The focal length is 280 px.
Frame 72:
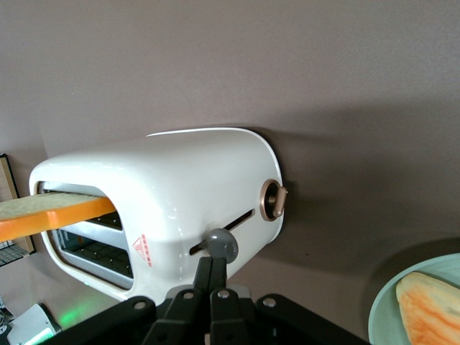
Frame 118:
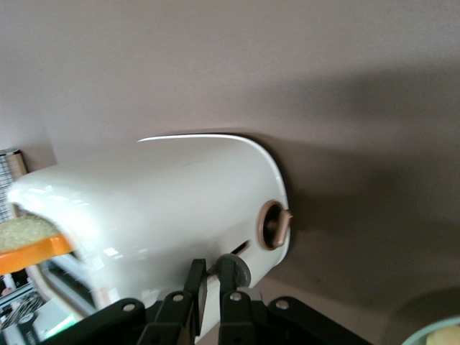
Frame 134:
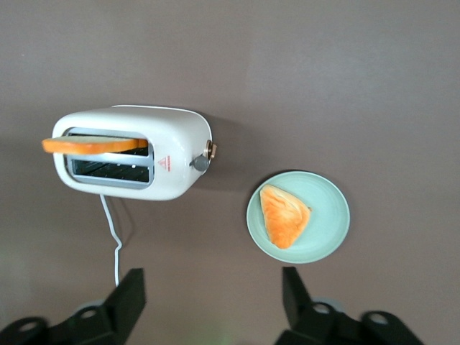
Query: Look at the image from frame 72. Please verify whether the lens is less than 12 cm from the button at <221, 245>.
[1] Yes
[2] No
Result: [2]
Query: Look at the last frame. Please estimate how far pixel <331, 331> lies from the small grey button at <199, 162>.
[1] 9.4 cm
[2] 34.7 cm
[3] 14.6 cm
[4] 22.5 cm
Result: [2]
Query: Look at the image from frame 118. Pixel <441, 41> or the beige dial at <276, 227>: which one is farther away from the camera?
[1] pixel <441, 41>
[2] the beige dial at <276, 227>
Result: [2]
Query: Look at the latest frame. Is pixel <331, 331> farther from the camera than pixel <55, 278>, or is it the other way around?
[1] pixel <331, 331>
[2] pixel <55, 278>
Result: [2]
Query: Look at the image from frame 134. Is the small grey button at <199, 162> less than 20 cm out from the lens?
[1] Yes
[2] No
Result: [2]
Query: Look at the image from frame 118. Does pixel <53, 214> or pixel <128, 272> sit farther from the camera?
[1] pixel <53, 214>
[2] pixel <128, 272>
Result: [1]
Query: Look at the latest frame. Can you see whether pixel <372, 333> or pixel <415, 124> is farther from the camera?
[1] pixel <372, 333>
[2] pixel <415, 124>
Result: [2]
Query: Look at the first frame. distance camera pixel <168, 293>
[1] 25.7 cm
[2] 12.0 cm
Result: [2]
